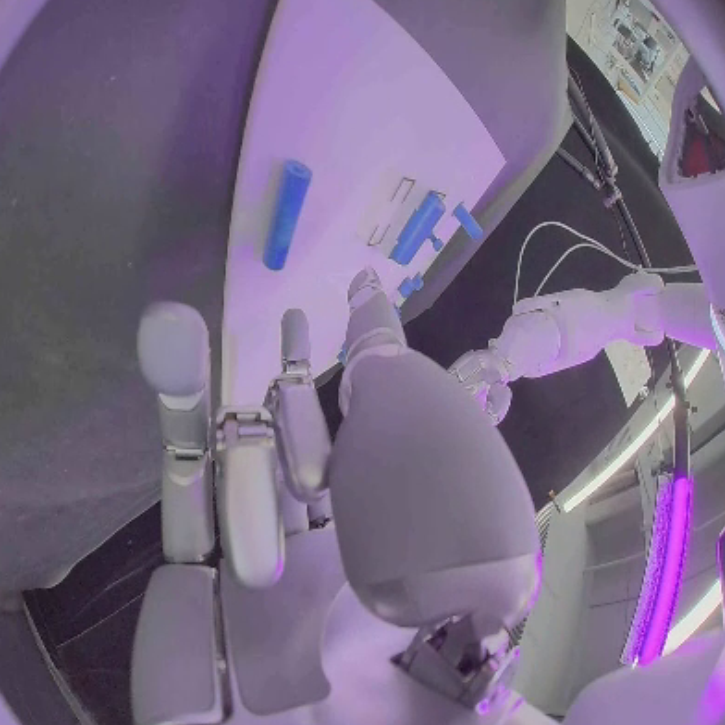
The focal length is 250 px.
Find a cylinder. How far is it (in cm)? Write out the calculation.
Location: (289, 211)
Edge pixels: (269, 269), (300, 162)
Span in pixels = sqrt((300 - 269)**2 + (269 - 162)**2) = 111 px
Real span ~ 4.9 cm
Distance = focal length * real span / span in pixels = 250 * 4.9 / 111 = 11.0 cm
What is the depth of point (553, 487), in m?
0.930
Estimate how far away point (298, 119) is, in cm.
8.7
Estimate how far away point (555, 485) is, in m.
0.926
